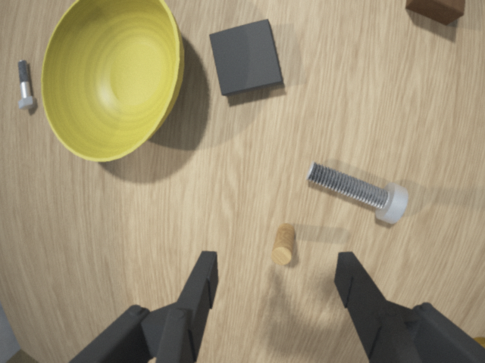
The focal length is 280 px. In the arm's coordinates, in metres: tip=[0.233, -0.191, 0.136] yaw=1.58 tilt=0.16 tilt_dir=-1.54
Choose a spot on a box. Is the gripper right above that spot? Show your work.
Box: at (246, 58)
Where the gripper would land: (293, 186)
Error right in the image ≈ -0.045 m
Error up in the image ≈ 0.123 m
Image right, in the arm's axes = (cos(yaw), sin(yaw)) = (cos(1.58), sin(1.58)) = (-0.009, 1.000)
Image up, in the arm's axes = (-sin(yaw), cos(yaw)) = (-1.000, -0.009)
Move = error right * image right + error up * image up = -0.045 * (-0.009, 1.000) + 0.123 * (-1.000, -0.009) = (-0.123, -0.046) m
Target = tip + move = (0.233, -0.191) + (-0.123, -0.046) = (0.110, -0.237) m
Length of the move = sqrt((-0.123)^2 + (-0.046)^2) = 0.131 m
Lined up (within 0.02 m)? 0.131 >= 0.02, so no
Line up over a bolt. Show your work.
Bolt: at (361, 190)
Where the gripper would land: (293, 186)
Error right in the image ≈ 0.065 m
Error up in the image ≈ 0.006 m
Image right, in the arm's axes = (cos(yaw), sin(yaw)) = (cos(1.58), sin(1.58)) = (-0.009, 1.000)
Image up, in the arm's axes = (-sin(yaw), cos(yaw)) = (-1.000, -0.009)
Move = error right * image right + error up * image up = 0.065 * (-0.009, 1.000) + 0.006 * (-1.000, -0.009) = (-0.007, 0.065) m
Target = tip + move = (0.233, -0.191) + (-0.007, 0.065) = (0.226, -0.126) m
Length of the move = sqrt((-0.007)^2 + 0.065^2) = 0.065 m
Lined up before moving (within 0.02 m)? 0.065 >= 0.02, so no
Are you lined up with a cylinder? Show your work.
Cylinder: at (283, 244)
Where the gripper would land: (293, 186)
Error right in the image ≈ -0.003 m
Error up in the image ≈ -0.041 m
Image right, in the arm's axes = (cos(yaw), sin(yaw)) = (cos(1.58), sin(1.58)) = (-0.009, 1.000)
Image up, in the arm's axes = (-sin(yaw), cos(yaw)) = (-1.000, -0.009)
Move = error right * image right + error up * image up = -0.003 * (-0.009, 1.000) + (-0.041) * (-1.000, -0.009) = (0.041, -0.003) m
Target = tip + move = (0.233, -0.191) + (0.041, -0.003) = (0.274, -0.194) m
Length of the move = sqrt(0.041^2 + (-0.003)^2) = 0.041 m
Lined up (within 0.02 m)? 0.041 >= 0.02, so no
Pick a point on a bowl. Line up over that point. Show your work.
Bowl: at (111, 75)
Where the gripper would land: (293, 186)
Error right in the image ≈ -0.211 m
Error up in the image ≈ 0.123 m
Image right, in the arm's axes = (cos(yaw), sin(yaw)) = (cos(1.58), sin(1.58)) = (-0.009, 1.000)
Image up, in the arm's axes = (-sin(yaw), cos(yaw)) = (-1.000, -0.009)
Move = error right * image right + error up * image up = -0.211 * (-0.009, 1.000) + 0.123 * (-1.000, -0.009) = (-0.121, -0.212) m
Target = tip + move = (0.233, -0.191) + (-0.121, -0.212) = (0.112, -0.403) m
Length of the move = sqrt((-0.121)^2 + (-0.212)^2) = 0.244 m
Lined up before moving (within 0.02 m)? 0.244 >= 0.02, so no
